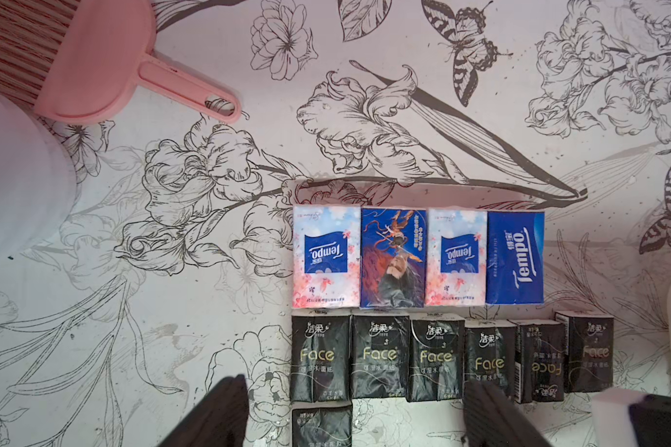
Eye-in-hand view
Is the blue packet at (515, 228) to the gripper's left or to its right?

Right, I think.

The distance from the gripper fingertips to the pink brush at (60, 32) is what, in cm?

Approximately 32.4 centimeters.

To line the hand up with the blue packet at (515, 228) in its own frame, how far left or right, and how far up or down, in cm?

Move the gripper 12.7 centimeters to the right and 4.5 centimeters down.

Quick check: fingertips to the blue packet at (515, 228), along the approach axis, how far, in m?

0.172 meters.

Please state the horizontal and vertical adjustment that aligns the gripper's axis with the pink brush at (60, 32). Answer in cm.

To center the pink brush at (60, 32) on the tool axis, the gripper moves 22.5 centimeters to the left and 9.0 centimeters up.

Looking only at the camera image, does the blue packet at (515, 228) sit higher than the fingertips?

Yes.

